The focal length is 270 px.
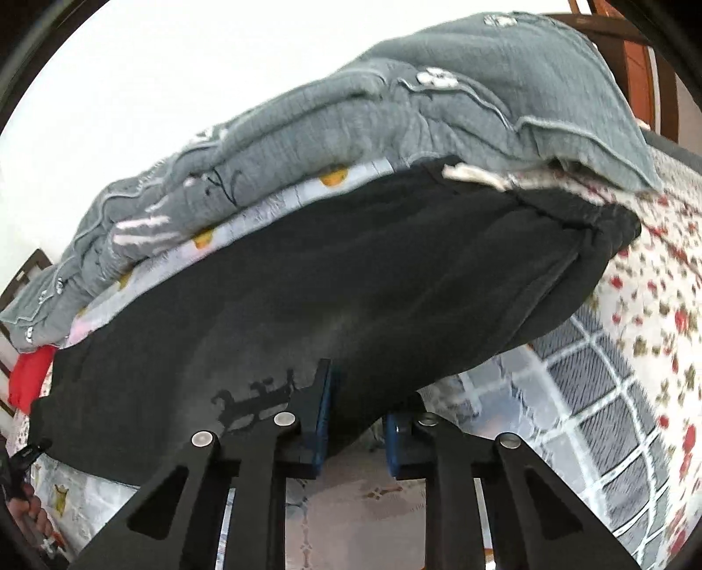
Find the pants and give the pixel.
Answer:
[351,272]

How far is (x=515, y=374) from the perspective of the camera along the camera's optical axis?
0.403 feet

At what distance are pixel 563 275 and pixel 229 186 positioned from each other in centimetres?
41.5

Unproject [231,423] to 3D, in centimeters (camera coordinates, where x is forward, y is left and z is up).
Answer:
(13.7, 7.4, -7.4)

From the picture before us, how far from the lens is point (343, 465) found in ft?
0.39

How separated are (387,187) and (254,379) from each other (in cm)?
24.8

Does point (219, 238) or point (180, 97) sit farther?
point (180, 97)

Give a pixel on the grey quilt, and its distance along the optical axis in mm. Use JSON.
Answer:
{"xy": [395, 109], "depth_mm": 311}

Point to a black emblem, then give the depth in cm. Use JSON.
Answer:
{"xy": [257, 400], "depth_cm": 14.3}

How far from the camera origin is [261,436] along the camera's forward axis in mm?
68

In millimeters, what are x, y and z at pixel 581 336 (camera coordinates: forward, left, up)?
(119, -134, -22)

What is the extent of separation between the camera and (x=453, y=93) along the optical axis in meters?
0.29

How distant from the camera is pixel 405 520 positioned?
8.9cm

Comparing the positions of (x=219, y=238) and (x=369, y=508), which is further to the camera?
(x=219, y=238)

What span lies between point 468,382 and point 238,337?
5.82 inches

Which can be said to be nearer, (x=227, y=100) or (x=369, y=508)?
(x=369, y=508)

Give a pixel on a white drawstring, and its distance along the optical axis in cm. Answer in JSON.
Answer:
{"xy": [471, 173], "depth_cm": 23.8}

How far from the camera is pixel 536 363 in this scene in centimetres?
12.1

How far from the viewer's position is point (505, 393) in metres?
0.12

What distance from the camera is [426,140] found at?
322 mm

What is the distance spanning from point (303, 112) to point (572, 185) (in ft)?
1.25
